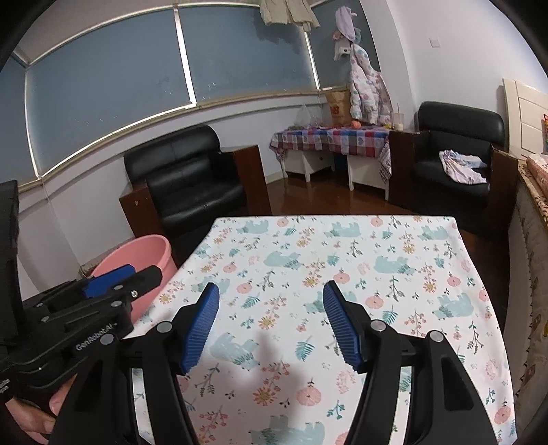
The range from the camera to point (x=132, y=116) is 125 centimeters.
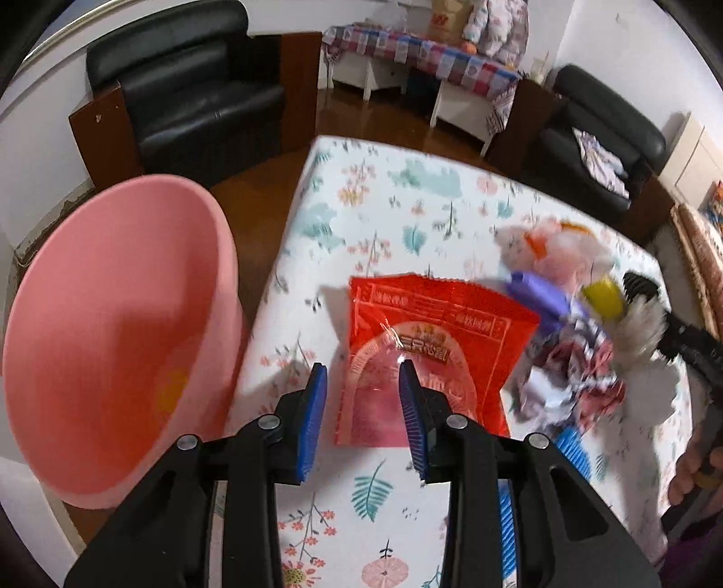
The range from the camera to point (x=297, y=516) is 10 centimeters.
